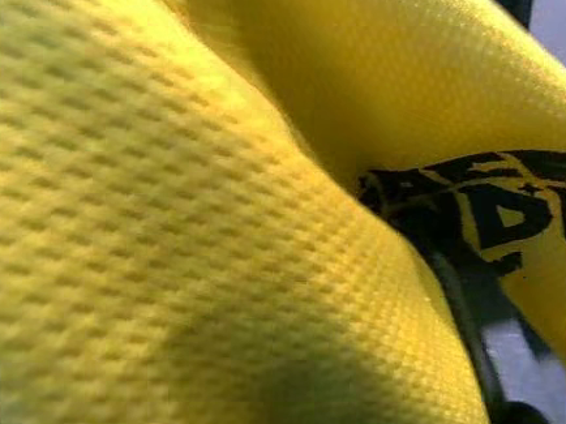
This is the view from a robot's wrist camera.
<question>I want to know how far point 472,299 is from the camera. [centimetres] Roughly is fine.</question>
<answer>7</answer>
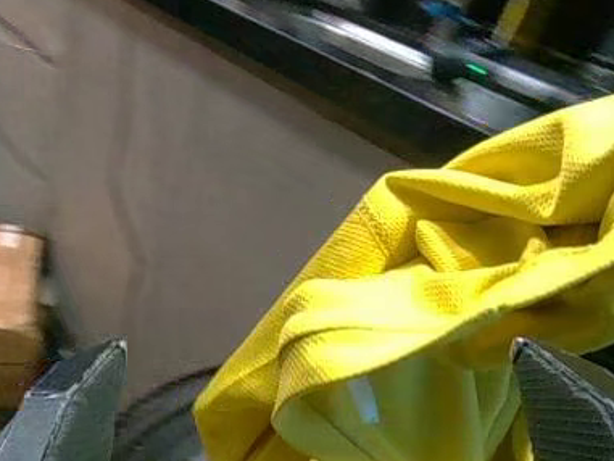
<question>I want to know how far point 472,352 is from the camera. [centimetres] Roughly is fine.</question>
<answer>14</answer>
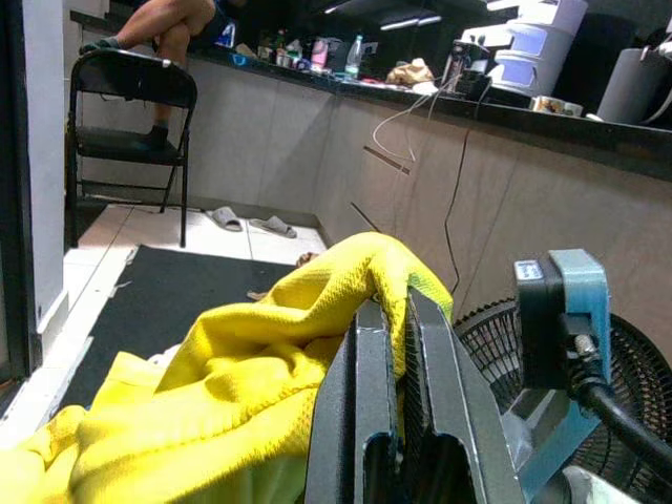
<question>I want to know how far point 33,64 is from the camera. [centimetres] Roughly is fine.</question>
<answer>80</answer>
